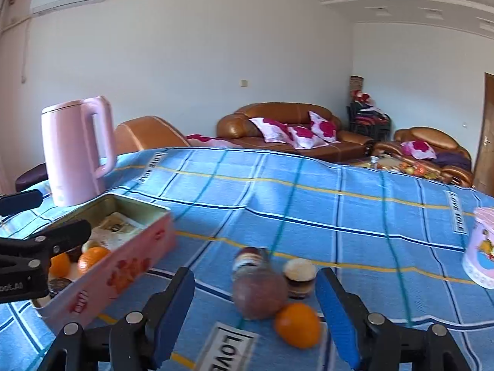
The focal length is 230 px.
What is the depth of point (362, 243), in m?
0.283
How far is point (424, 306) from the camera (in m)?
0.175
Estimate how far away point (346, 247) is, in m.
0.277
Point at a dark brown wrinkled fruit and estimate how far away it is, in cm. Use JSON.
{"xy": [260, 292], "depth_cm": 16.9}
